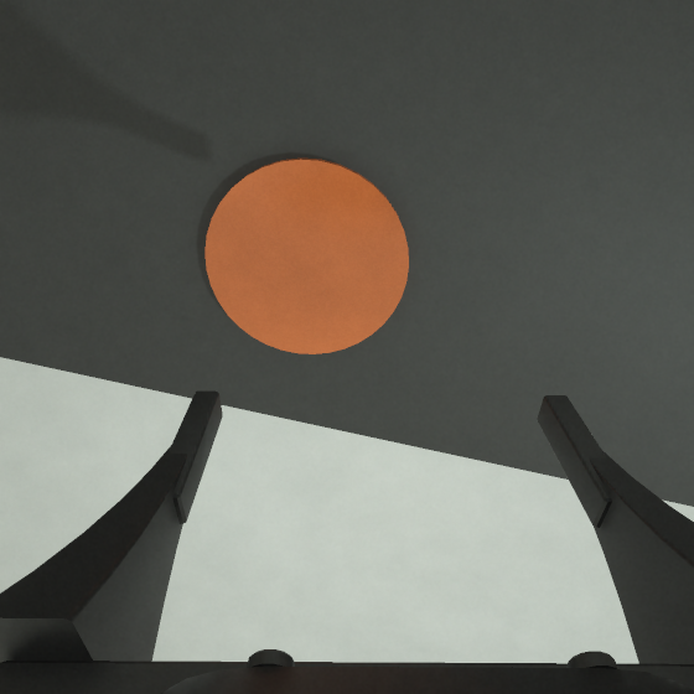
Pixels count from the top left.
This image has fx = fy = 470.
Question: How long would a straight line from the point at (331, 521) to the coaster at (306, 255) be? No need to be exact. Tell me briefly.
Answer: roughly 17 centimeters

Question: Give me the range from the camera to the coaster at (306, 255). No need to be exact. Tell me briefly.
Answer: Maybe 19 centimeters.

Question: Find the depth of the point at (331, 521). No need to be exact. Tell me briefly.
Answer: That's 29 centimeters.

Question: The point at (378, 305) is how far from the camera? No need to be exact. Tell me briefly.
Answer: Its depth is about 21 centimeters.

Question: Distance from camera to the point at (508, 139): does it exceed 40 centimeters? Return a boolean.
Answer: False

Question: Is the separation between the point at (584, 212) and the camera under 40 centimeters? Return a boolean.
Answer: True

